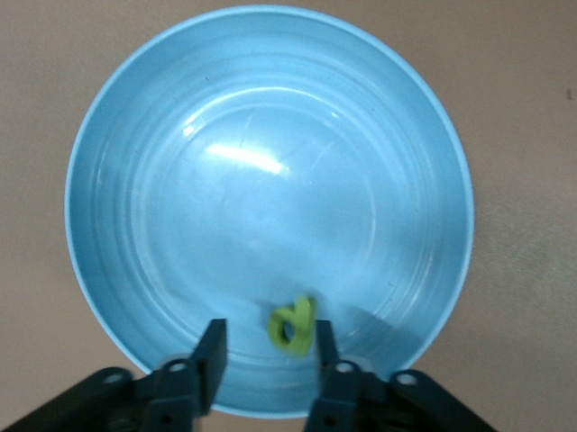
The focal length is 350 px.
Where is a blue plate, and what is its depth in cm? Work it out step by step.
Pixel: (135, 135)
Edges: (85, 295), (450, 120)
Apparent size = √((450 - 85)² + (295 - 120)²) = 405 px
Actual size ≈ 19.8 cm
Distance = focal length · actual size / apparent size = 350 · 19.8 / 405 = 17.1 cm
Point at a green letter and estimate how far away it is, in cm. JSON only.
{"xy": [294, 324], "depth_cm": 18.8}
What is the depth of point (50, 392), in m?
0.23
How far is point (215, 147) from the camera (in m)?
0.19
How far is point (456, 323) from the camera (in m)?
0.19
